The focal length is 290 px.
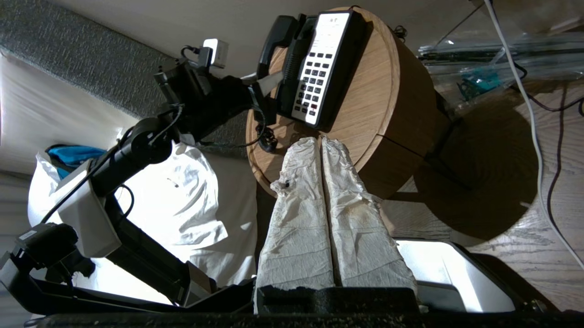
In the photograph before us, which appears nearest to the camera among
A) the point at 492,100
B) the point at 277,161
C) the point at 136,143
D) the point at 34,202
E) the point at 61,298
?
the point at 61,298

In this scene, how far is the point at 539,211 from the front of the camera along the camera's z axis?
2.409ft

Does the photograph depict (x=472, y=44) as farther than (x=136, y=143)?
Yes

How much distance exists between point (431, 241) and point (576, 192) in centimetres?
34.6

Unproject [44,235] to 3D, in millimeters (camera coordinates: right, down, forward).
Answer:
(-197, 56, 233)

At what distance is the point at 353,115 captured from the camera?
1.642ft

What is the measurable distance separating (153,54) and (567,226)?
3.898ft

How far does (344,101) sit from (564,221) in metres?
0.623

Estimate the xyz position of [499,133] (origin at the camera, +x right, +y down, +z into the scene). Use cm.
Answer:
(62.0, -9.6, 84.7)

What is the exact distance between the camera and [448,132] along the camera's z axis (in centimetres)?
92.5

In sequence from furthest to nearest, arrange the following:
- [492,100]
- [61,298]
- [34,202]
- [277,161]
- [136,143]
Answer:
[34,202] → [492,100] → [277,161] → [136,143] → [61,298]

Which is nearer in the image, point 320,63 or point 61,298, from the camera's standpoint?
point 61,298

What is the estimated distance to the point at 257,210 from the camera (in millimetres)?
1067

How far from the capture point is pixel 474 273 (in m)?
0.614

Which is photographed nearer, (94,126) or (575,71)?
(575,71)

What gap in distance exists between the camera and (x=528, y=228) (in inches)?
29.45

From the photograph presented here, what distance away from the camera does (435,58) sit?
0.839 m

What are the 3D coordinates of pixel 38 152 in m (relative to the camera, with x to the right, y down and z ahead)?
(-1.177, -0.064, 1.357)

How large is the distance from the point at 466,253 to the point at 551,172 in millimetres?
317

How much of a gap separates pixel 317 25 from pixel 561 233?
746mm

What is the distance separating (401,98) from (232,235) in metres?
0.720

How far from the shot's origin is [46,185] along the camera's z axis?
1367mm

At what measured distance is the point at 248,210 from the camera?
3.414 feet
